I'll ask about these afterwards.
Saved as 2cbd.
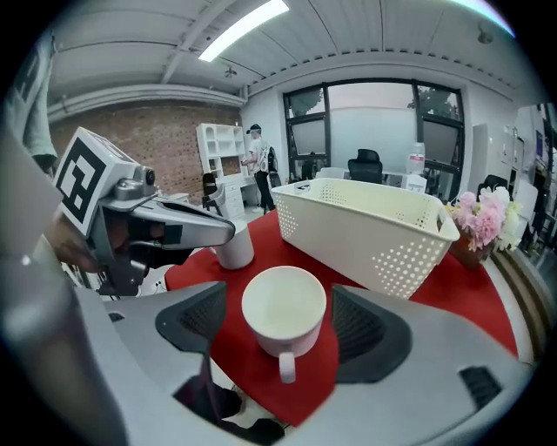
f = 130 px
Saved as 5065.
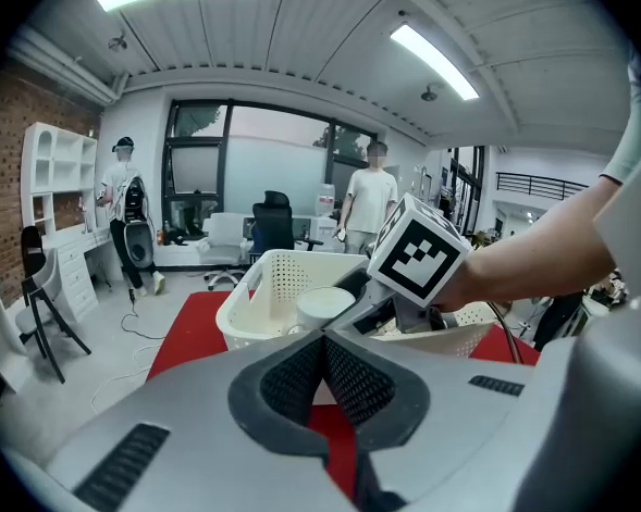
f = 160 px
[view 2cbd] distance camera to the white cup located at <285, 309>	104 mm
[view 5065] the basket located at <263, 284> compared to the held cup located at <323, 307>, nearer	The held cup
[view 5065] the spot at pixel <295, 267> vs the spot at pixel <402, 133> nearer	The spot at pixel <295, 267>
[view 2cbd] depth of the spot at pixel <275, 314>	100 mm
